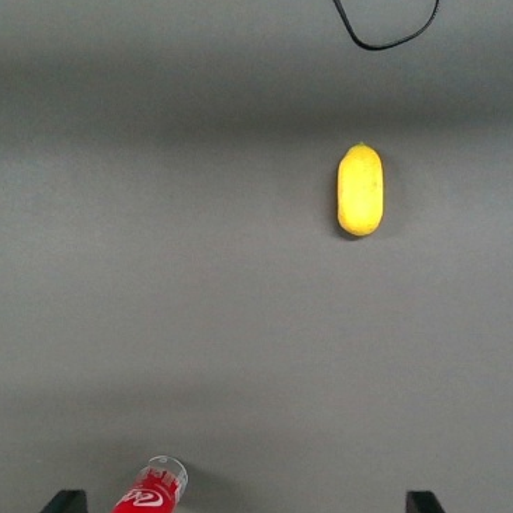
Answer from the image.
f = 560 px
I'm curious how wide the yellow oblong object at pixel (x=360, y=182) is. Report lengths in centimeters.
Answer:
I'd put it at 4.1 centimeters.
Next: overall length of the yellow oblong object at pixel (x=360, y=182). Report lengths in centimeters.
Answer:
That's around 8.7 centimeters.
